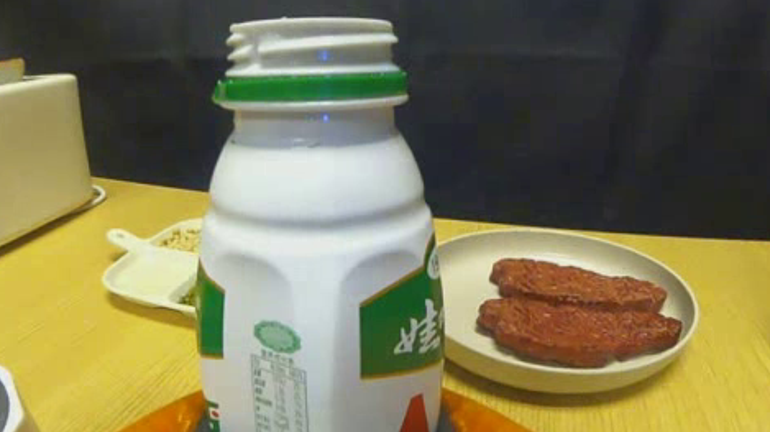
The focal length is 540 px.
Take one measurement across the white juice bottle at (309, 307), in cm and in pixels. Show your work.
Actual size ≈ 4.8 cm
Edge pixels: (197, 307), (440, 307)
Size in the image = 440 − 197 = 243 px
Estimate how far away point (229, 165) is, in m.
0.101
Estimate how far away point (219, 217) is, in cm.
10.1
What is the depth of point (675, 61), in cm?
60.7
